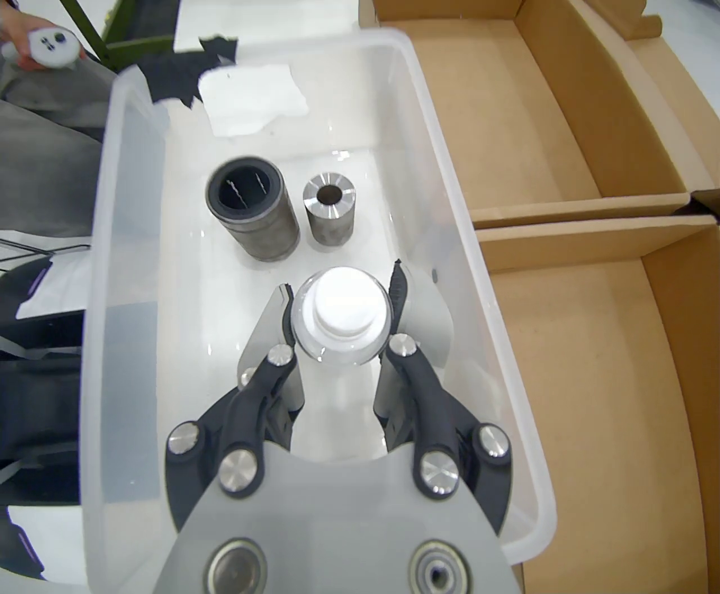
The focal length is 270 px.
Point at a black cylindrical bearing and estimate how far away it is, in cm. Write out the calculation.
Location: (248, 198)
Endpoints: (222, 165), (295, 247)
Size in the image = sqrt((295 - 222)**2 + (247 - 165)**2) = 110 px
Physical size ~ 7.8 cm
Distance = focal length * physical size / size in the image = 270 * 7.8 / 110 = 19.1 cm
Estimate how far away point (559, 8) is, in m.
0.255
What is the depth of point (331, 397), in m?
0.207
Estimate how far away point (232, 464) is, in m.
0.057
